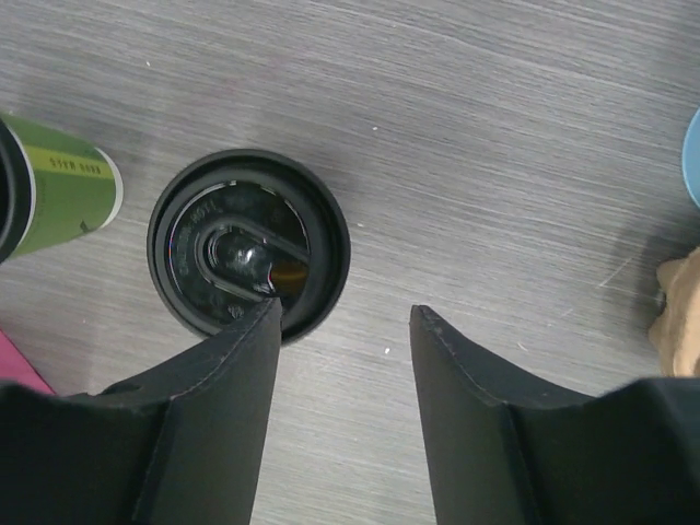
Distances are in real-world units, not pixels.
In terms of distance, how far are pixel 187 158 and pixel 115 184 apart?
4.9cm

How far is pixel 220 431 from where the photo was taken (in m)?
0.08

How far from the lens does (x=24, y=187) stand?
189 millimetres

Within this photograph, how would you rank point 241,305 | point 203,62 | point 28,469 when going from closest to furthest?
point 28,469, point 241,305, point 203,62

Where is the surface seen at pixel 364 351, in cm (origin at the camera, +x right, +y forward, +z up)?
(0.9, 30.6, -6.4)

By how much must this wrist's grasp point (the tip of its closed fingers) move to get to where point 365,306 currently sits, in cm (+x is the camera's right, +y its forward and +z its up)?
(1.3, 15.1, -1.3)

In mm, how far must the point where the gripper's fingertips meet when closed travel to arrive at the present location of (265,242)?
49

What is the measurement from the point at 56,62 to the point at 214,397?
0.31 meters

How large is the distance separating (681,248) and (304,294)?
0.27 m

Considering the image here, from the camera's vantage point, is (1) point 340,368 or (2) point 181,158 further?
(1) point 340,368

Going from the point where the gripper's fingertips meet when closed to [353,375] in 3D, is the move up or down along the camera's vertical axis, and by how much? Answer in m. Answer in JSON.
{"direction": "down", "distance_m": 0.064}

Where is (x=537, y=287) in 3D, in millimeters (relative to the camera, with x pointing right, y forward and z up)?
(129, 295, -17)

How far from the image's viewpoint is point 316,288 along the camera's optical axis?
17.7 cm

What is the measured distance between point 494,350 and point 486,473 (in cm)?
25.1

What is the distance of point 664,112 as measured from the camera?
0.27 meters

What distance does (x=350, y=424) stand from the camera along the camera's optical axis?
12.42 inches

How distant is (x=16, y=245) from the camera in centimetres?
19.5

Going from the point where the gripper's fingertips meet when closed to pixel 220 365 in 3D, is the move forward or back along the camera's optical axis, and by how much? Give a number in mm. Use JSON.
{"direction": "back", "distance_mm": 62}

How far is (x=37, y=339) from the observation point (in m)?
0.31

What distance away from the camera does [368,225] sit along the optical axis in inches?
11.48

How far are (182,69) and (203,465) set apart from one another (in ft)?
0.90

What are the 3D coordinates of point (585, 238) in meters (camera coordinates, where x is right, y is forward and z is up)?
(0.159, 0.289, 0.016)

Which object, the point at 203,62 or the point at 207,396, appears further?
the point at 203,62

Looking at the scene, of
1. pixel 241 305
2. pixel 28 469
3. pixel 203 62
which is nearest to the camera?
pixel 28 469

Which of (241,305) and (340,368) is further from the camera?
(340,368)

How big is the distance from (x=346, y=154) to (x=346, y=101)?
0.112ft

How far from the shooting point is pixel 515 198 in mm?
286
